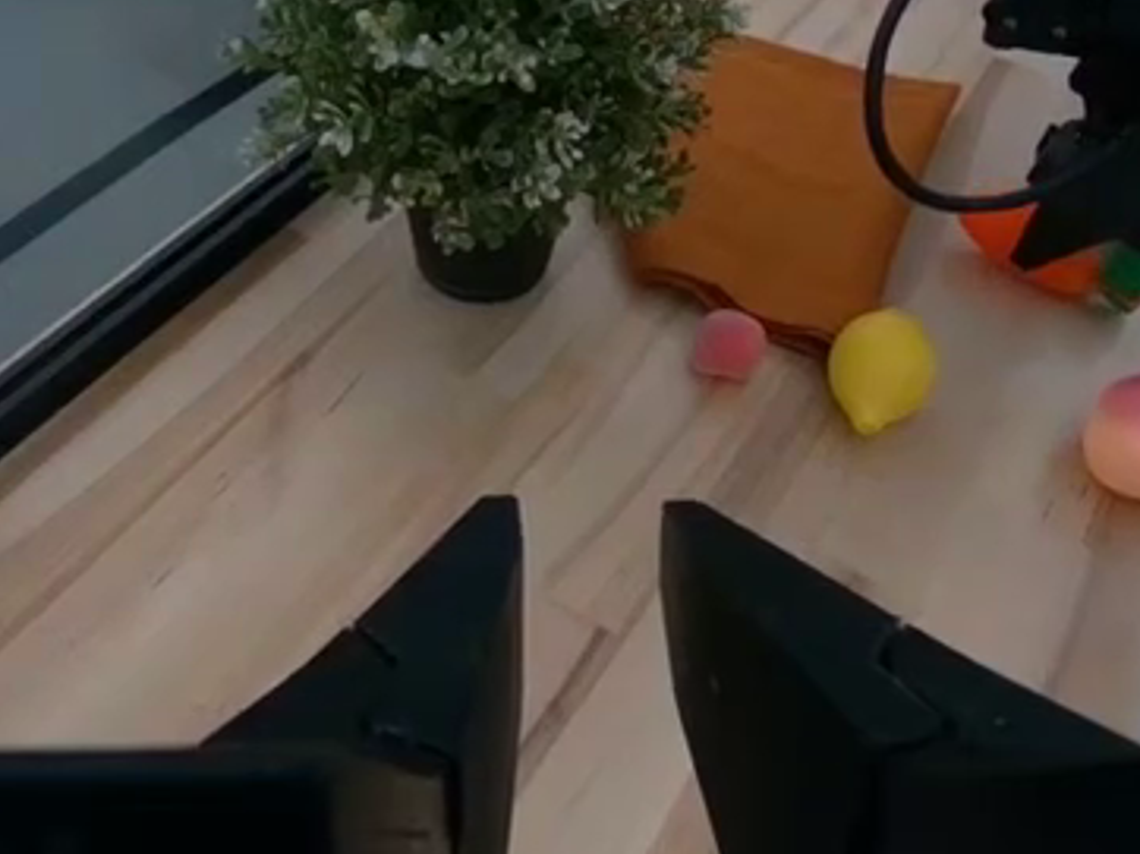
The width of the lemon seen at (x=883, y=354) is 4.3 centimeters.
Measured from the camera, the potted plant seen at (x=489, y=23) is 34.2 centimeters away.
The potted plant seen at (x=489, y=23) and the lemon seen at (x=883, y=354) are 21.2 centimeters apart.
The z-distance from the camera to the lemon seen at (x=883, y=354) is 42.4 centimeters.
